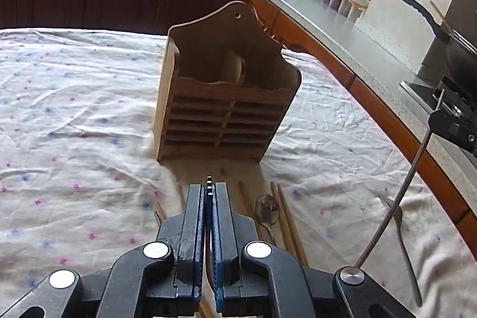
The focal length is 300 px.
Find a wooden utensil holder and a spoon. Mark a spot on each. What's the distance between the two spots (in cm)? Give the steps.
Wooden utensil holder: at (228, 88), depth: about 31.7 cm
Spoon: at (266, 208), depth: about 32.2 cm
Gap in the image plane: about 13.9 cm
Depth gap = 32.2 - 31.7 = 0.5 cm
Total distance = sqrt(gap in the image plane^2 + depth gap^2) = sqrt(13.9^2 + 0.5^2) = 13.9 cm
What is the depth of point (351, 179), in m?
0.421
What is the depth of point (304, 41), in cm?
94.2
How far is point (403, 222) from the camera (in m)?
0.366
